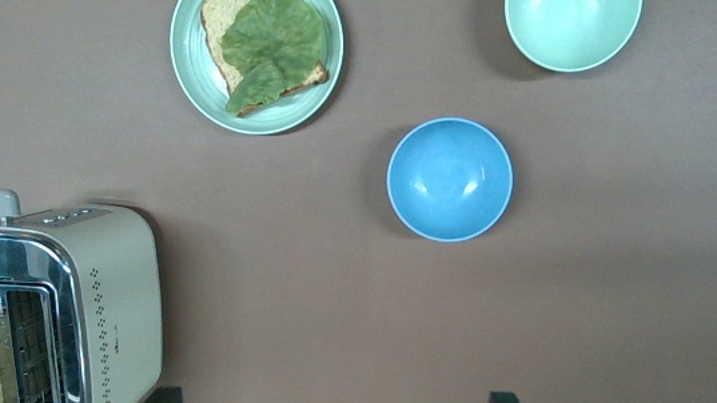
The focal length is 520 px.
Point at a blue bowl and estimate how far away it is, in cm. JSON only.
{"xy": [449, 166], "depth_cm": 60.3}
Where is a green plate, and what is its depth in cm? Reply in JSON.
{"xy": [199, 78], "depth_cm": 60.1}
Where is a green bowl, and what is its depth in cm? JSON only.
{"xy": [573, 2], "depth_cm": 55.8}
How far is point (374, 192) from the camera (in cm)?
62.6
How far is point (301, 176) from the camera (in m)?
0.63
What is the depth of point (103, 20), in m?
0.61
